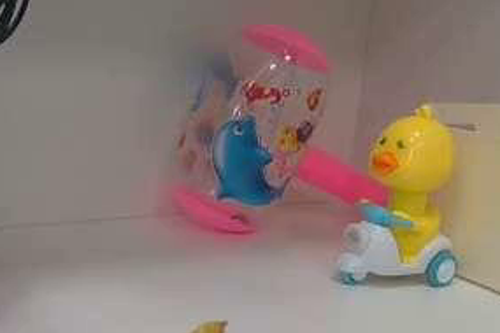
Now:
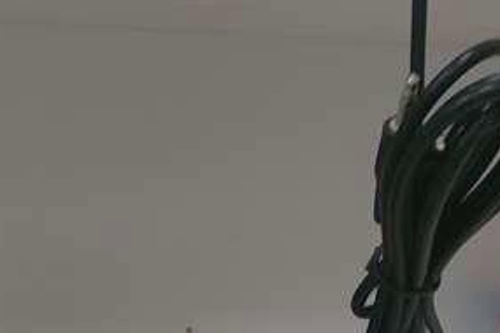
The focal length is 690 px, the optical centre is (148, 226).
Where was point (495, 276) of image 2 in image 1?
[202, 35]
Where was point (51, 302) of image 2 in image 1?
out of view
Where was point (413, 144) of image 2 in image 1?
out of view
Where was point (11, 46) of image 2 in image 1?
out of view
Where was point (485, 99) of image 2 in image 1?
out of view
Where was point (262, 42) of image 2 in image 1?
out of view
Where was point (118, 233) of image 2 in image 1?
out of view
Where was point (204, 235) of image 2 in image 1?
out of view
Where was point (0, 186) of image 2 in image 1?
out of view
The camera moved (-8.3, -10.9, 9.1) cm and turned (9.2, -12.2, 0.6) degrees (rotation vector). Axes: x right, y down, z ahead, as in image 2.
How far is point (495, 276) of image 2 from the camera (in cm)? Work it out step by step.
Match in image 1: (202, 35)
Lens distortion: small
Without the rotation = (202, 35) rotated by (-9.2, 12.2, -0.6) degrees = (349, 144)
Disparity in x = 349 - 495 = -146 px
Pixels from centre = 349 - 148 = 201 px
Depth = (focal length * move right - pixels from centre * move ahead) / disparity = (690 * (-8.3) - 201 * 9.1) / (-146) = (-5727 - 1829.1) / (-146) = -7556.1 / (-146) = 51.8 cm
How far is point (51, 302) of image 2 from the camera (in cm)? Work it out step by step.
Match in image 1: out of view, so can't triangulate
Depth: about 41.9 cm
